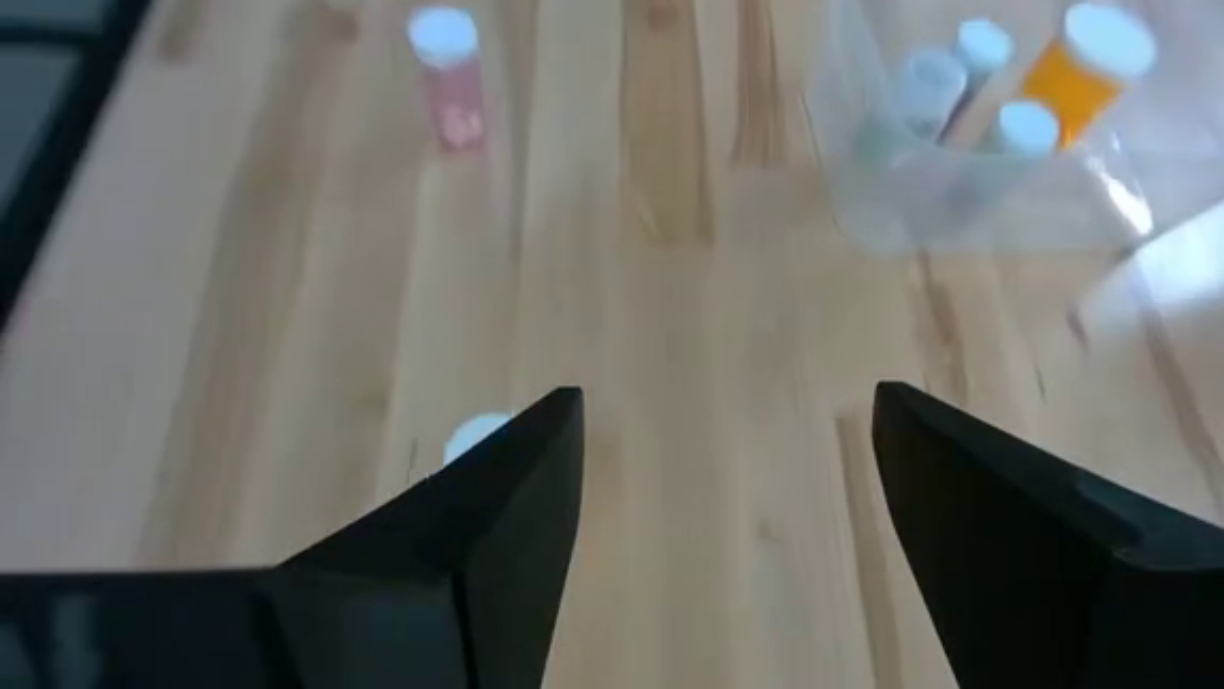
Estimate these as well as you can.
For my lab report, what is the width of the pink bottle? Roughly is fine.
0.02 m

Range to the cap at pixel (x=1026, y=122)?
[A] 0.17 m
[B] 0.10 m
[C] 0.29 m
[D] 0.06 m
[C]

